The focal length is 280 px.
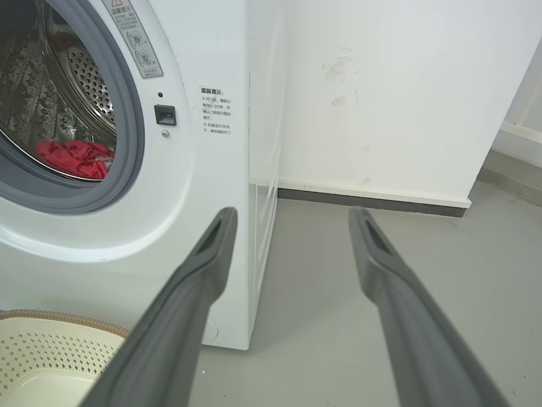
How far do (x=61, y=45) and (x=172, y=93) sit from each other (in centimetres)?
60.5

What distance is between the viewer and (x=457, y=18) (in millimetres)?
664

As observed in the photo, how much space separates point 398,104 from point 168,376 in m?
0.897

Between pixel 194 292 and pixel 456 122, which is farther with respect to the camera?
pixel 456 122

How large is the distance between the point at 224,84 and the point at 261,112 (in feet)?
0.315

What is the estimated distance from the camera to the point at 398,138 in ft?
2.797

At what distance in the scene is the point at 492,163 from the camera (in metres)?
1.223

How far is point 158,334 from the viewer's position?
66 mm

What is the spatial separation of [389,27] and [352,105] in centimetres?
21.4

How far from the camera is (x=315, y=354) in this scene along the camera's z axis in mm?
584

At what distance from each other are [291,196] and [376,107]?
410 mm

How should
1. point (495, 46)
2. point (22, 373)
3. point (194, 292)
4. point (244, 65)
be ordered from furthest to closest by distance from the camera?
point (495, 46), point (22, 373), point (244, 65), point (194, 292)

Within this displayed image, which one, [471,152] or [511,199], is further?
[511,199]

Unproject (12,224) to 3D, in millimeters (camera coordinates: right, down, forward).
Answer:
(-415, 34, 467)

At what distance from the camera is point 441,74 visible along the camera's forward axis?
74.0 cm

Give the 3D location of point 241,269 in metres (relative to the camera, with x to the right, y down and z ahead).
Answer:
(-0.043, 0.097, 0.426)

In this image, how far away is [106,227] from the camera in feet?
1.446

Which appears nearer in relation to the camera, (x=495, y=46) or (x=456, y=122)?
(x=495, y=46)

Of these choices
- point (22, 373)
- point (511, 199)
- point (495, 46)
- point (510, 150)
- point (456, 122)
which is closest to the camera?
point (22, 373)

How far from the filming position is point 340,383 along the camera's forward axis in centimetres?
53.8

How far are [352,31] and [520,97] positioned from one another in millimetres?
935

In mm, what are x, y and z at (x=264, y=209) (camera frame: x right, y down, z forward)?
(-13, 11, 537)

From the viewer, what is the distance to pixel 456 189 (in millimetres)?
915
